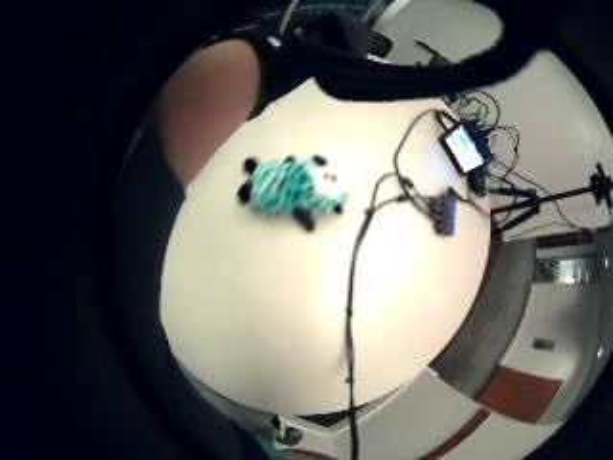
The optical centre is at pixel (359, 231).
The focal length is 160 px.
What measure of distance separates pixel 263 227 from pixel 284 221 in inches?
1.24

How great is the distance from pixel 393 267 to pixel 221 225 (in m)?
0.274

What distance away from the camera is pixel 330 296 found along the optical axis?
0.206 meters

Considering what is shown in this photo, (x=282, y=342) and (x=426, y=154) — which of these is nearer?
(x=282, y=342)

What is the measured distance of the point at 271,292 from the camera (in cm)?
18.1

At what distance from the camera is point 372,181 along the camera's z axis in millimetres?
256

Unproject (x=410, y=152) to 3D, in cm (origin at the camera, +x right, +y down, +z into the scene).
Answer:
(11.5, -17.8, 31.0)

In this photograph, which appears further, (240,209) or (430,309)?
(430,309)

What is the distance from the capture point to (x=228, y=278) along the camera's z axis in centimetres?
16.2

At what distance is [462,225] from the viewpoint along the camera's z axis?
1.044 feet

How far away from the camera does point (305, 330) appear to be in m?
0.187

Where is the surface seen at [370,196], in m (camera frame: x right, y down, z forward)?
(0.018, -0.057, 0.251)

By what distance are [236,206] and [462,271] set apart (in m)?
0.441

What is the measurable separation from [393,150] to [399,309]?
0.980ft

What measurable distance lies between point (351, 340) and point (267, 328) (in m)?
0.127

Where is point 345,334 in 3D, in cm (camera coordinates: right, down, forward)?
(-2.0, 15.3, 20.2)

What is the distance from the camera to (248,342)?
15.5 cm

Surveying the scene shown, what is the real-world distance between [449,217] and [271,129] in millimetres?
371

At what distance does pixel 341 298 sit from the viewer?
8.33 inches

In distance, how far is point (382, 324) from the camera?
0.741ft

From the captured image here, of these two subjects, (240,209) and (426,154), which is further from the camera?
(426,154)
